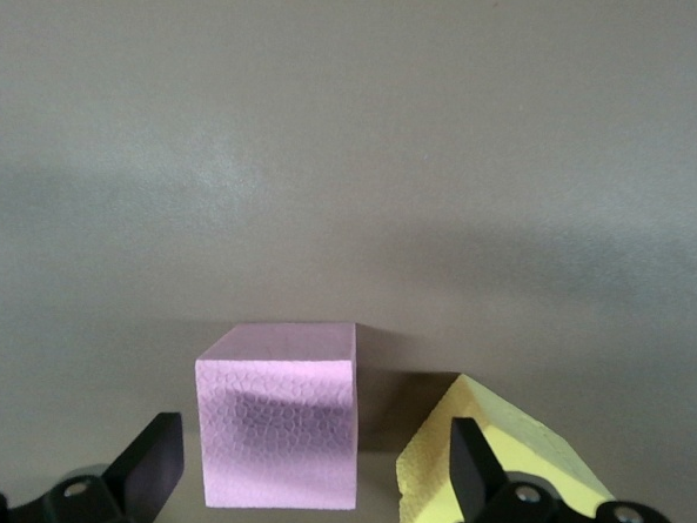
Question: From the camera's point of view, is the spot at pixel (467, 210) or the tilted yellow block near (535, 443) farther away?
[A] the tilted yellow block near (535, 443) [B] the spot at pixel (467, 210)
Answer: B

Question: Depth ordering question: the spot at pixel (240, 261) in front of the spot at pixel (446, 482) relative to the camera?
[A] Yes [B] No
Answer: B

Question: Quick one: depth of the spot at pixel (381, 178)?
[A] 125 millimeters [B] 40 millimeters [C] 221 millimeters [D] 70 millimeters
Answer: C

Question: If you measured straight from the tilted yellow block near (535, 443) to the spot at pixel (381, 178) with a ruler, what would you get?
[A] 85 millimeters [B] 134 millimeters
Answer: B

